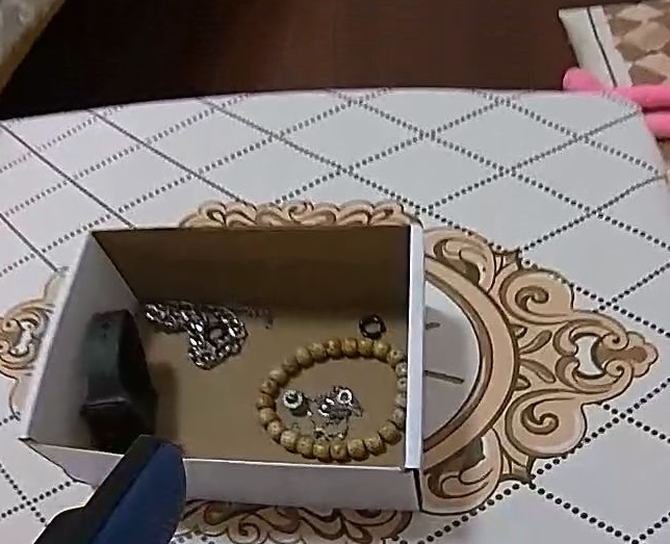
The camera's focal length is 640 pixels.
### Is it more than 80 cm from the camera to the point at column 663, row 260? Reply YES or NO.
NO

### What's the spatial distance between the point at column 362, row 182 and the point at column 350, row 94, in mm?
91 mm

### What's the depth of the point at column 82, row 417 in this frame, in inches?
11.9 in

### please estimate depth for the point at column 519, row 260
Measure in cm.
36.1 cm

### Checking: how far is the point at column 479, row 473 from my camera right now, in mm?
295 mm

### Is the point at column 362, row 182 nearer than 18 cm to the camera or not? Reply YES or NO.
NO

